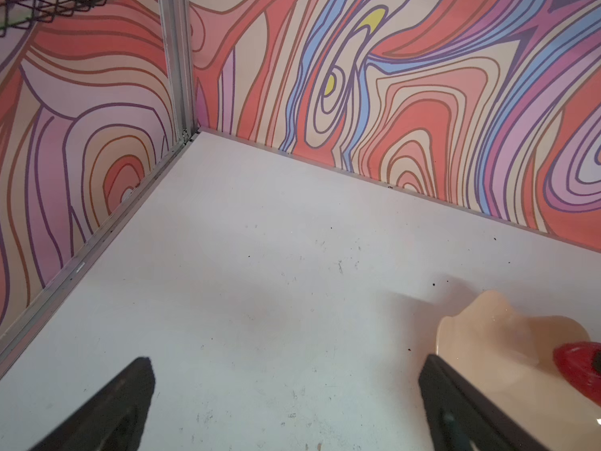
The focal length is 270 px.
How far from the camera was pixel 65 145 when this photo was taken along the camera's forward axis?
30.5 cm

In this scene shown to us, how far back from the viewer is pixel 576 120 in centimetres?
45.5

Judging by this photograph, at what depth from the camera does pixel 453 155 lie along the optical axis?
52.2cm

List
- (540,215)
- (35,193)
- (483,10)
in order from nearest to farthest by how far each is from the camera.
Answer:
(35,193) → (483,10) → (540,215)

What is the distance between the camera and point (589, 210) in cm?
54.7

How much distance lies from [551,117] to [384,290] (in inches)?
14.99

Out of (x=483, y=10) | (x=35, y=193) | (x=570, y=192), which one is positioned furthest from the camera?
(x=570, y=192)

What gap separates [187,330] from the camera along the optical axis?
29.7cm

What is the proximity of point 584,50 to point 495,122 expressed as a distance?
4.72 inches

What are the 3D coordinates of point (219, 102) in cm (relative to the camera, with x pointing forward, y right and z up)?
(52.7, -16.4, 23.0)

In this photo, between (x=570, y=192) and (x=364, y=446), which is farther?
(x=570, y=192)

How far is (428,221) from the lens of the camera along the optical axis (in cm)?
50.5

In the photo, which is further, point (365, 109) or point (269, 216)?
point (365, 109)

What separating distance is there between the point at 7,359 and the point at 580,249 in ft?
2.90

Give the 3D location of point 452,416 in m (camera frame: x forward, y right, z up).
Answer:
(0.082, 0.043, -0.052)

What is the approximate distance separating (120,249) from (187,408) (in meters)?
0.20

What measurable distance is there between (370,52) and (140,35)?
352 millimetres

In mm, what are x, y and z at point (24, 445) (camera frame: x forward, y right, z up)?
(212, -233, -173)

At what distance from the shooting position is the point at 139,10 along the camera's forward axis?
0.36 m

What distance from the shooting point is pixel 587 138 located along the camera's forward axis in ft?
1.54

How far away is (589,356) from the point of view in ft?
0.94

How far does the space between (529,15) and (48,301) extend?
725 mm

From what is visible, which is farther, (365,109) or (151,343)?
(365,109)
